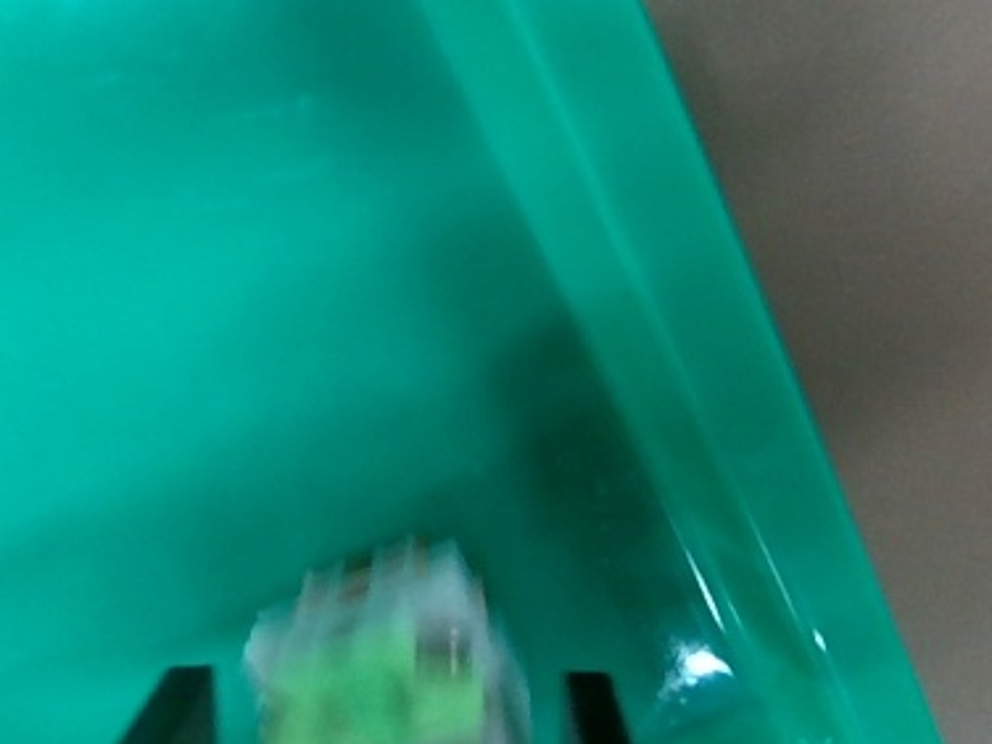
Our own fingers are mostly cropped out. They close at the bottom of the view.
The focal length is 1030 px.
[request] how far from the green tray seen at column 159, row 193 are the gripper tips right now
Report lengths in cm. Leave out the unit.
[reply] 9.1
